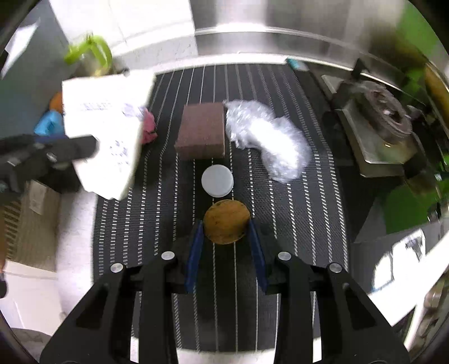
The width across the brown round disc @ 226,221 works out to 34 mm.
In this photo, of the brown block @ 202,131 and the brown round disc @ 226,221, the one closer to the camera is the brown round disc.
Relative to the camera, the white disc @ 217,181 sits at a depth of 170 mm.
